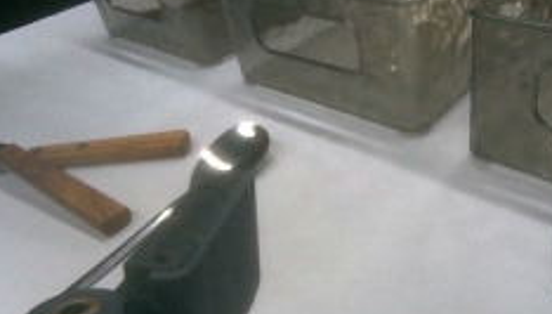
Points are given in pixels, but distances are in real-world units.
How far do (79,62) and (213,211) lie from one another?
411 millimetres

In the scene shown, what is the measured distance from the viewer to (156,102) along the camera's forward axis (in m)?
0.37

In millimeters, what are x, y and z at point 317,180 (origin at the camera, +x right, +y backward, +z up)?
(22, -265, -12)

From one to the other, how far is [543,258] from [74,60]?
15.82 inches

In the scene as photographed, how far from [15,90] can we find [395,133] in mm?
303

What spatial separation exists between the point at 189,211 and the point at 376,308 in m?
0.13

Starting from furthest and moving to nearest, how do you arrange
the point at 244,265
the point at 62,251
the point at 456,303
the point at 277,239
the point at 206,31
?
the point at 206,31 > the point at 62,251 > the point at 277,239 > the point at 456,303 > the point at 244,265

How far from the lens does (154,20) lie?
418 millimetres

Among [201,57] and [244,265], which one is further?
[201,57]

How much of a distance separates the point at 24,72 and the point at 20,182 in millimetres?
175

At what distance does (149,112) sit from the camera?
1.186 ft

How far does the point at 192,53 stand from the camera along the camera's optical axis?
40.4 cm

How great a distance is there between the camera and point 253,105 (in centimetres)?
34.3

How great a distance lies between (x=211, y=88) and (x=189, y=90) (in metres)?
0.01

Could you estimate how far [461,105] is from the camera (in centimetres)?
29.3

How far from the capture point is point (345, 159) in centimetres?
27.4

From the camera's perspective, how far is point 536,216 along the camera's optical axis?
0.21m

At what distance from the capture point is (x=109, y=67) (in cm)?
43.6

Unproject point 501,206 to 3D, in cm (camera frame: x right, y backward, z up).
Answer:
(10.2, -22.1, -2.3)

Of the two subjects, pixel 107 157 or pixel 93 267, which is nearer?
pixel 93 267

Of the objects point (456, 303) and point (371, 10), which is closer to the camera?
point (456, 303)

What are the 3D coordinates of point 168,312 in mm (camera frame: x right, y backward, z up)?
(-13, -69, -20)

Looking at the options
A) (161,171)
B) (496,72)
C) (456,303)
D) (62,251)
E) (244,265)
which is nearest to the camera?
(244,265)
